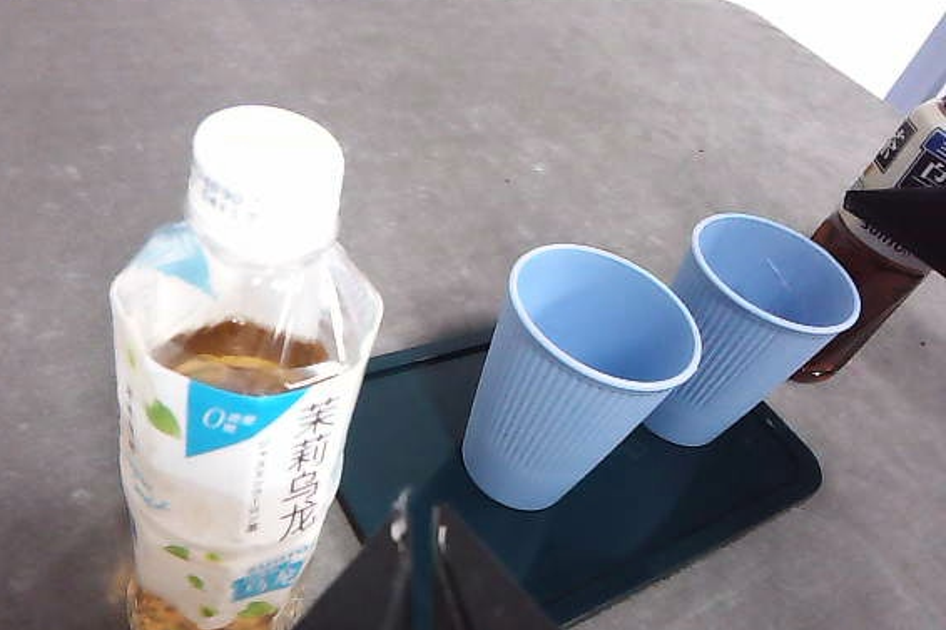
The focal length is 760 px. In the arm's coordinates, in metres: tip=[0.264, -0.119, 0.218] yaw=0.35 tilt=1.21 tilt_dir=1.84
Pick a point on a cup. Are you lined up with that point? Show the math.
Cup: pixel (595, 340)
Going straight down, the gripper lands: below the image
Error right in the image ~ 0.105 m
Error up in the image ~ 0.199 m
Image right, in the arm's axes = (cos(yaw), sin(yaw)) = (cos(0.35), sin(0.35)) = (0.939, 0.343)
Image up, in the arm's axes = (-sin(yaw), cos(yaw)) = (-0.343, 0.939)
Move = error right * image right + error up * image up = 0.105 * (0.939, 0.343) + 0.199 * (-0.343, 0.939) = (0.030, 0.223) m
Goal = tip + move = (0.264, -0.119) + (0.030, 0.223) = (0.294, 0.104) m
Length of the move = sqrt(0.030**2 + 0.223**2) = 0.225 m
Lined up (within 0.02 m)? 0.225 >= 0.02, so no
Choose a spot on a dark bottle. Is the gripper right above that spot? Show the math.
Dark bottle: pixel (884, 269)
Going straight down, the gripper lands: below the image
Error right in the image ~ 0.266 m
Error up in the image ~ 0.259 m
Image right, in the arm's axes = (cos(yaw), sin(yaw)) = (cos(0.35), sin(0.35)) = (0.939, 0.343)
Image up, in the arm's axes = (-sin(yaw), cos(yaw)) = (-0.343, 0.939)
Move = error right * image right + error up * image up = 0.266 * (0.939, 0.343) + 0.259 * (-0.343, 0.939) = (0.161, 0.334) m
Goal = tip + move = (0.264, -0.119) + (0.161, 0.334) = (0.425, 0.215) m
Length of the move = sqrt(0.161**2 + 0.334**2) = 0.371 m
Lined up (within 0.02 m)? 0.371 >= 0.02, so no
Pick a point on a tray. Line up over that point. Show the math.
Tray: pixel (662, 503)
Going straight down, the gripper lands: below the image
Error right in the image ~ 0.163 m
Error up in the image ~ 0.170 m
Image right, in the arm's axes = (cos(yaw), sin(yaw)) = (cos(0.35), sin(0.35)) = (0.939, 0.343)
Image up, in the arm's axes = (-sin(yaw), cos(yaw)) = (-0.343, 0.939)
Move = error right * image right + error up * image up = 0.163 * (0.939, 0.343) + 0.170 * (-0.343, 0.939) = (0.095, 0.216) m
Goal = tip + move = (0.264, -0.119) + (0.095, 0.216) = (0.359, 0.097) m
Length of the move = sqrt(0.095**2 + 0.216**2) = 0.236 m
Lined up already (within 0.02 m)? 0.236 >= 0.02, so no
